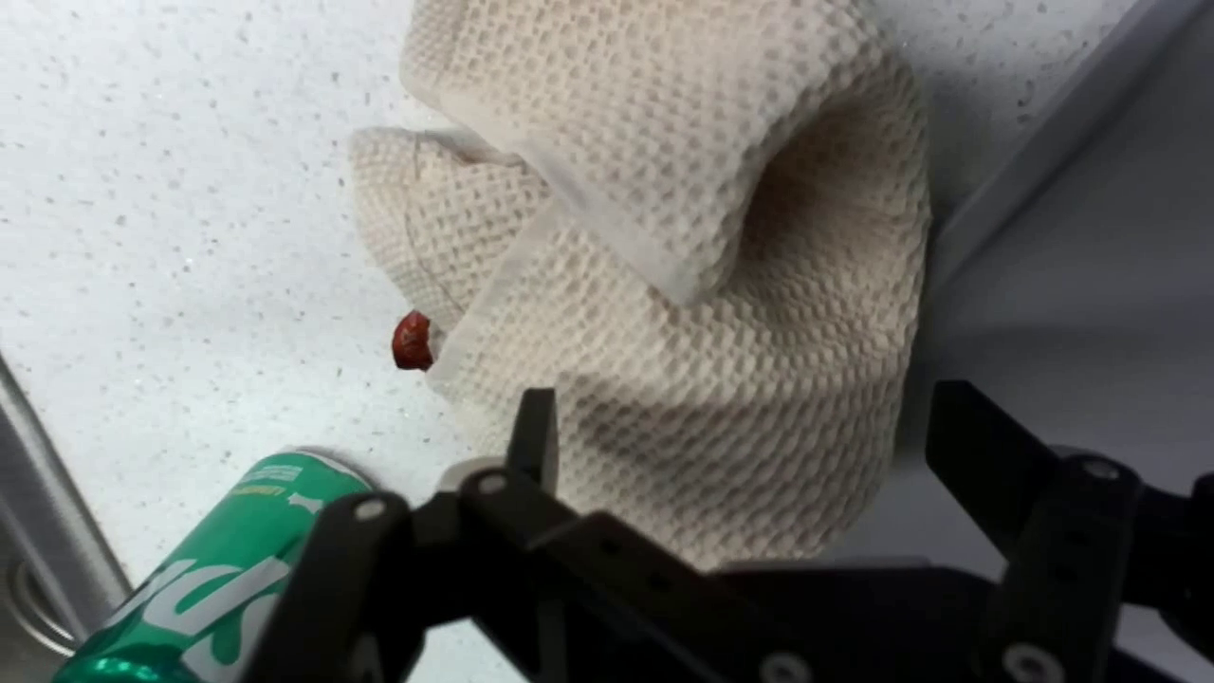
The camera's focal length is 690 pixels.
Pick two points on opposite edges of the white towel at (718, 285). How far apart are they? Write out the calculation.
True span ≈ 14.0 cm
Endpoints: (395, 285), (922, 285)
Apparent span = 922 - 395 = 527 px
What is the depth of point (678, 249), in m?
0.14
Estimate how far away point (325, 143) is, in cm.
21.3
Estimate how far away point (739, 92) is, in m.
0.14
